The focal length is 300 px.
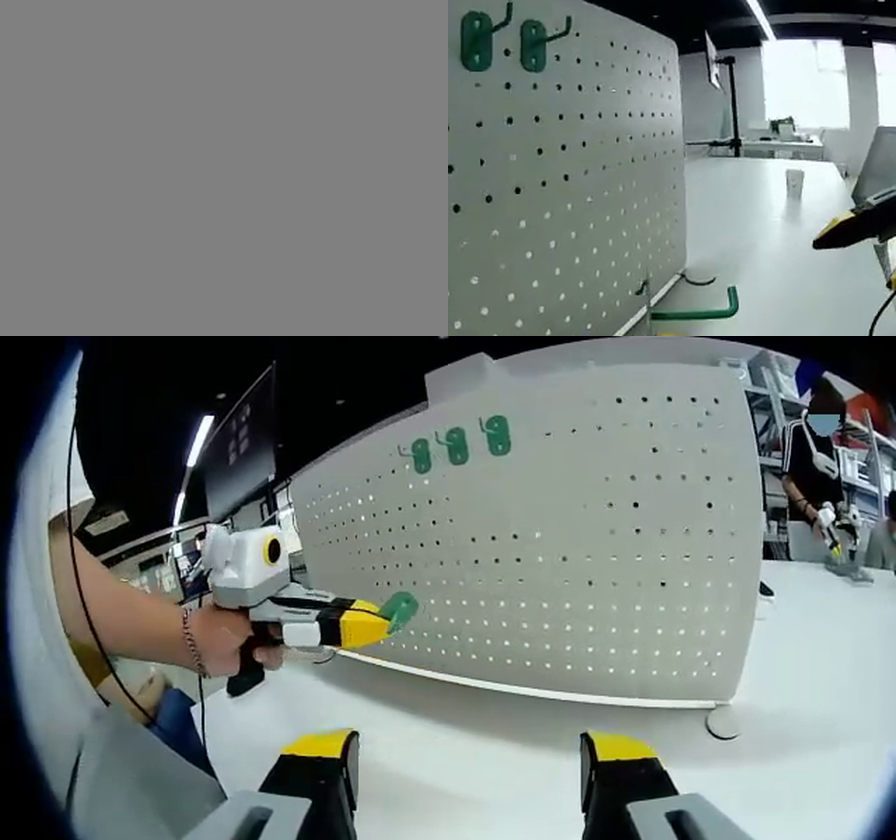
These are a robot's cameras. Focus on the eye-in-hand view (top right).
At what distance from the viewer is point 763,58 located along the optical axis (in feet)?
18.408

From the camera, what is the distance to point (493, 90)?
0.572ft

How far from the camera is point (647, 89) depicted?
36.1 cm

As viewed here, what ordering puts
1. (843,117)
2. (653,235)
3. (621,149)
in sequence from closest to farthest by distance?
1. (621,149)
2. (653,235)
3. (843,117)

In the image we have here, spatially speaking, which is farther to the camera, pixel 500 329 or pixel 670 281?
pixel 670 281

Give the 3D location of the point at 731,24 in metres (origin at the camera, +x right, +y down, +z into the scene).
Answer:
(1.123, -2.641, 4.959)

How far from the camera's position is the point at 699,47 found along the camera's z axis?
548.2 cm

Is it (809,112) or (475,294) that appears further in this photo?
(809,112)

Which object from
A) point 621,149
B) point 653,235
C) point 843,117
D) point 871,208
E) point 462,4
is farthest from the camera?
point 843,117

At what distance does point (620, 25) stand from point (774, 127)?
13.320 ft

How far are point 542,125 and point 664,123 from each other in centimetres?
20.7

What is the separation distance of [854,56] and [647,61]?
649.5 cm

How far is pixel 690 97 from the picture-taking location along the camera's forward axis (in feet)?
18.412

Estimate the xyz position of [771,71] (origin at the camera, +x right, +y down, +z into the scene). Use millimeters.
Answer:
(2031, -1978, 5572)

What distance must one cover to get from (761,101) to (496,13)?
19.447 ft

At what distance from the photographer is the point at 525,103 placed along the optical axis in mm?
201

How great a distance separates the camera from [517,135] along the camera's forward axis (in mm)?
195

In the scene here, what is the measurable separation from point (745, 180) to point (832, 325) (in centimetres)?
94.3

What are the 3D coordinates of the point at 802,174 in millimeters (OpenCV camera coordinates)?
(443, 15, 940)

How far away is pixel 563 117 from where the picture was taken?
23.8cm

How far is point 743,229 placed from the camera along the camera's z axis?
67.3 centimetres

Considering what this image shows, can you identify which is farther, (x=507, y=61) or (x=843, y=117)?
(x=843, y=117)

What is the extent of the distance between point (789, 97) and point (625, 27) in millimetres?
5829
